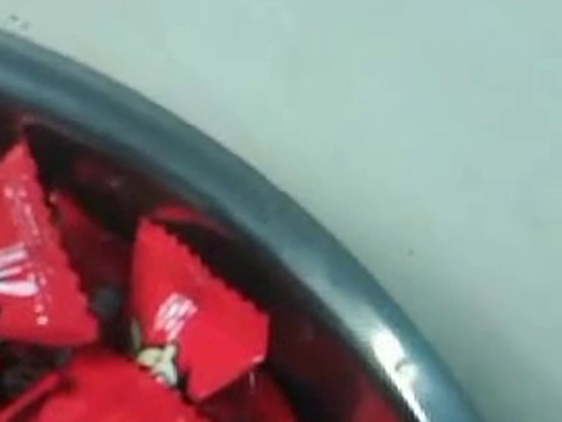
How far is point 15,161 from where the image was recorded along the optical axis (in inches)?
5.00

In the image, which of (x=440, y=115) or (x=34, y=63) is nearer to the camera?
(x=34, y=63)

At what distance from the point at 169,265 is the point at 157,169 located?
0.014m

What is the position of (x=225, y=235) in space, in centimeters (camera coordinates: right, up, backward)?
(-0.7, -0.3, -13.0)

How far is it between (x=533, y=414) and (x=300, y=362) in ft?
0.155

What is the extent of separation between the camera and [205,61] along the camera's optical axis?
0.537ft

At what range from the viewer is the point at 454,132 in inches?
6.63

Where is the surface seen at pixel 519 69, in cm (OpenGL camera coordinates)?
(3.7, 2.2, -17.0)

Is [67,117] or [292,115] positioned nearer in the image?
[67,117]

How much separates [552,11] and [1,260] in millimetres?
97

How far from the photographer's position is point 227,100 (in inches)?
6.45

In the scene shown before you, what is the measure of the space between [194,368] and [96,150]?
0.030 metres

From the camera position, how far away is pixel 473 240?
16.9 cm

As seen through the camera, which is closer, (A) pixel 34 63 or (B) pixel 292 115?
(A) pixel 34 63

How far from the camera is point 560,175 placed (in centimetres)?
17.1

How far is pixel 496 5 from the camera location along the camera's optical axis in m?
0.170

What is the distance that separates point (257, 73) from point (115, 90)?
4.3 centimetres

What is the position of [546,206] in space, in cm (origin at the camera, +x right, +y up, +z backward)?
(4.2, 0.0, -17.0)

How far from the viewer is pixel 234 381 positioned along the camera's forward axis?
12.6cm

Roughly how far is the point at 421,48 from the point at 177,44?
38mm

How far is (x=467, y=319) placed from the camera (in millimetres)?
168
